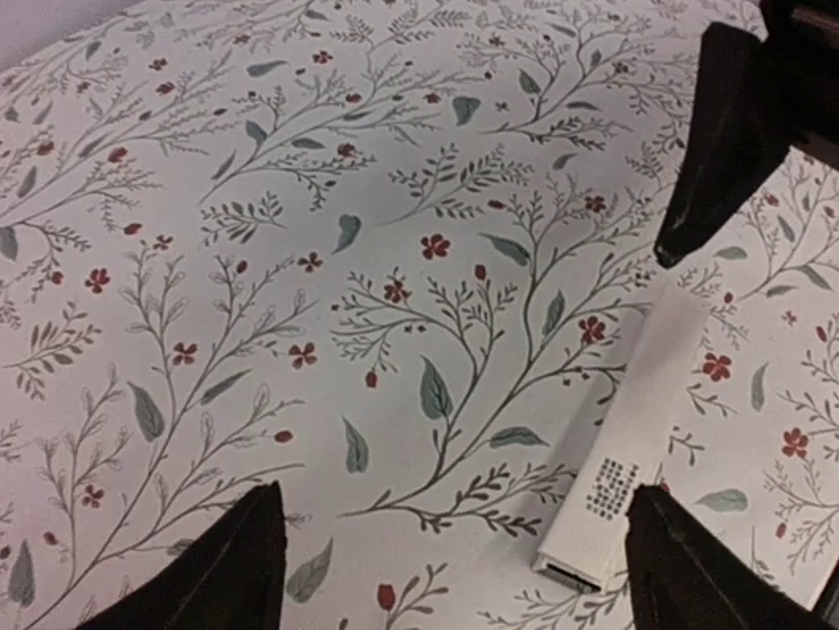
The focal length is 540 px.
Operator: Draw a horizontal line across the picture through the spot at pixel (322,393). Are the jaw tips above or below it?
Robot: below
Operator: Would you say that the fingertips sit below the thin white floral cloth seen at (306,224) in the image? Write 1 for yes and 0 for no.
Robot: 1
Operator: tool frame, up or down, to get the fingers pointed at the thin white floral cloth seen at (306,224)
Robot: down
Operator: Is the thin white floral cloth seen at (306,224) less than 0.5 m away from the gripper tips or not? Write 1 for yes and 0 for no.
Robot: 1
